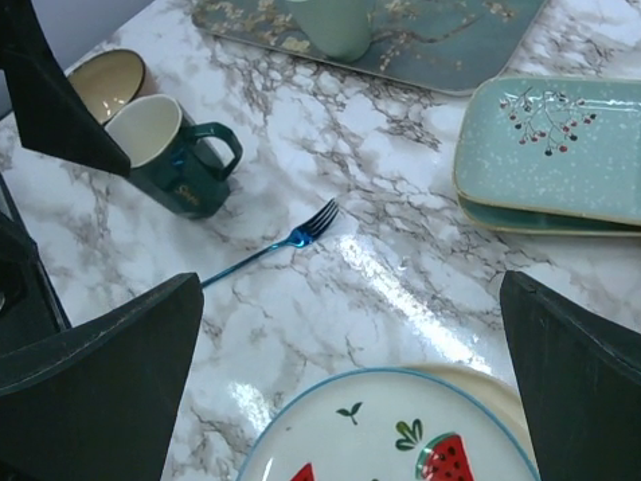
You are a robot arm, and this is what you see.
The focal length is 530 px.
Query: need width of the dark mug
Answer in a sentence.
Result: The width of the dark mug is 0.078 metres.
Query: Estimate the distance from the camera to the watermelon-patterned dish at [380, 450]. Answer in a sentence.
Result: The distance between the lens and the watermelon-patterned dish at [380, 450] is 0.331 metres.
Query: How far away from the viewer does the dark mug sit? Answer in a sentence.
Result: Looking through the camera, the dark mug is about 0.469 metres away.
